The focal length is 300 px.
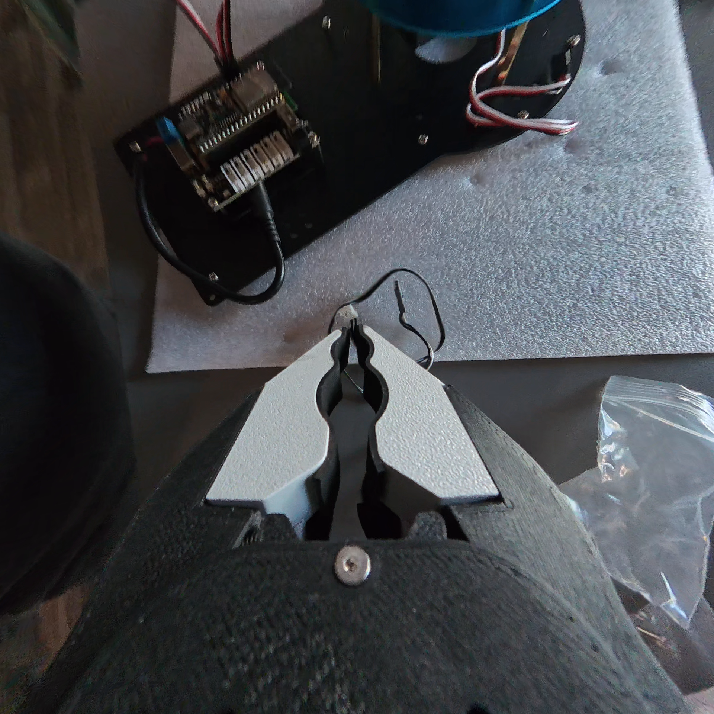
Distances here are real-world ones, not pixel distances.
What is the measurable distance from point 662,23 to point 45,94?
2.54m

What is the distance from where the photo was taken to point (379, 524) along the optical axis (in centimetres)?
15.2

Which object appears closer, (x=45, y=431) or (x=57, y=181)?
(x=45, y=431)

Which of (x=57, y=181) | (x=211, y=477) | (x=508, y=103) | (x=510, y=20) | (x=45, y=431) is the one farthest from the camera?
(x=57, y=181)

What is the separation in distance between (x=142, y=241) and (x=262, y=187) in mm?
88

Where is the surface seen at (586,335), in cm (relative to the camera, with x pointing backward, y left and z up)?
(-15.5, -11.9, 1.1)

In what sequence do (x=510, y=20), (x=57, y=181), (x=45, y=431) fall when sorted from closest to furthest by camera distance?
(x=510, y=20) < (x=45, y=431) < (x=57, y=181)

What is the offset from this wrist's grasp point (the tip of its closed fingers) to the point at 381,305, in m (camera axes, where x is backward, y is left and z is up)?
(-0.012, -0.015, 0.016)

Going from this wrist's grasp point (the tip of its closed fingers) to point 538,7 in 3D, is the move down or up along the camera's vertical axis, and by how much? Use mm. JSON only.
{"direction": "up", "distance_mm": 136}

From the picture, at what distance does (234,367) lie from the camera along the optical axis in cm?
16.7

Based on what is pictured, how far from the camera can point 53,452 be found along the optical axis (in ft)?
0.61

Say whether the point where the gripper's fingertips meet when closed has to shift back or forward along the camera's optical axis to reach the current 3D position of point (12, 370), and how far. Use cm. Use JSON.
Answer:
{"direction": "forward", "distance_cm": 3.1}

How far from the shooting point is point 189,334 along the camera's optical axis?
0.566 ft

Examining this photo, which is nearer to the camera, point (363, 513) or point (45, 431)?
point (363, 513)

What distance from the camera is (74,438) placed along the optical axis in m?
0.20

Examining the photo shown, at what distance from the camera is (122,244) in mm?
187

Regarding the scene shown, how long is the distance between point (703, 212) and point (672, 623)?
0.664 feet

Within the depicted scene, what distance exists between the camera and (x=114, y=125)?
20.0 cm

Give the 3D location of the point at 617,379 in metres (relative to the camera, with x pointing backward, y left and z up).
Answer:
(-0.153, -0.133, -0.011)

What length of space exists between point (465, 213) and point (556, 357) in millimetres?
93

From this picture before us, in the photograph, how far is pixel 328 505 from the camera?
15.5 centimetres

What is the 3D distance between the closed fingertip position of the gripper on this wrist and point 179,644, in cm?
12.6

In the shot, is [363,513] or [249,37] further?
[249,37]

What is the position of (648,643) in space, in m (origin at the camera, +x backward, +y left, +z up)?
(-0.134, -0.130, -0.128)

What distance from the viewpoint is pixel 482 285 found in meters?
0.16

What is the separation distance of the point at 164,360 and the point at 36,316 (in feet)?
0.38
